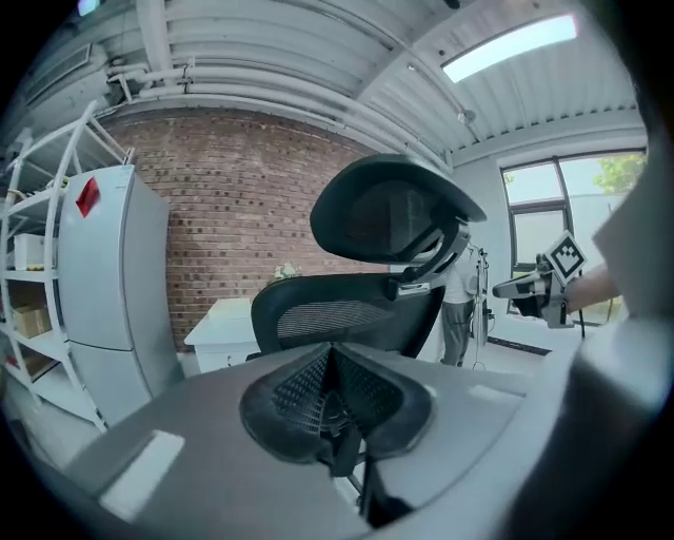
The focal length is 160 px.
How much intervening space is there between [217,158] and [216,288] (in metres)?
1.089

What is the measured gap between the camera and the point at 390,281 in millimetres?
274

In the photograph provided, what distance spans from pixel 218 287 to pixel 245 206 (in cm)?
68.8

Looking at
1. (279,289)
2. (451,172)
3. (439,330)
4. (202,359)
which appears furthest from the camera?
(451,172)

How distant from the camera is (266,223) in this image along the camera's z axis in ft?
4.102

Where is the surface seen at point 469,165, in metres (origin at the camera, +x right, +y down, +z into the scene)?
(2.276, -1.708, 1.926)

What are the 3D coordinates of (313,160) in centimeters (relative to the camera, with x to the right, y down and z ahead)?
(-21.0, -106.0, 142.2)

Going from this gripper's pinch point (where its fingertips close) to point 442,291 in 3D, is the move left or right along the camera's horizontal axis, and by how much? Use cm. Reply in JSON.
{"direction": "right", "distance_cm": 33.1}

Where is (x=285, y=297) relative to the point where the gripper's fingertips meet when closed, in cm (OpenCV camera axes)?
(-7.7, -0.8, 10.8)

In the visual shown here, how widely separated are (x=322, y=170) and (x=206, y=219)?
1.162 meters

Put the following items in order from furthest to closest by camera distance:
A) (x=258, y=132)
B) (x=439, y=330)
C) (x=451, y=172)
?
1. (x=451, y=172)
2. (x=439, y=330)
3. (x=258, y=132)

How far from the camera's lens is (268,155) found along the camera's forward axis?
1.214 m

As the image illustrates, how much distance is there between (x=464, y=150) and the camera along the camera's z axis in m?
1.864

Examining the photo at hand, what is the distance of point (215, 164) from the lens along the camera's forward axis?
39.75 inches

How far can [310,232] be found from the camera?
1432 mm

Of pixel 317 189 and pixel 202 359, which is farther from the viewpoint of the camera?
pixel 317 189

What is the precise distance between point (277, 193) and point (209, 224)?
62.1 cm

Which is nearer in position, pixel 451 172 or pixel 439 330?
pixel 439 330

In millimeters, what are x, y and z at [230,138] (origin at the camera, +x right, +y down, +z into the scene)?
(-929, -1141, 1038)

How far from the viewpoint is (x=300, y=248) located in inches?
54.88

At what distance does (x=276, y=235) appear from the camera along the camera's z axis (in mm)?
1290

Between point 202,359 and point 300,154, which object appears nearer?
point 202,359

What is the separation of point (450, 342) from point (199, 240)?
241.5 centimetres

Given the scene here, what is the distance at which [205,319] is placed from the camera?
2.614 feet

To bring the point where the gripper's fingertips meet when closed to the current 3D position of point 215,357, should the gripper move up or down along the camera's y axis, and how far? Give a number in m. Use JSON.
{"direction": "down", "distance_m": 0.394}

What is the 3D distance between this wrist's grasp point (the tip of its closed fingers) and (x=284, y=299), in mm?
133

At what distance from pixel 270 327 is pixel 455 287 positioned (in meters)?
1.584
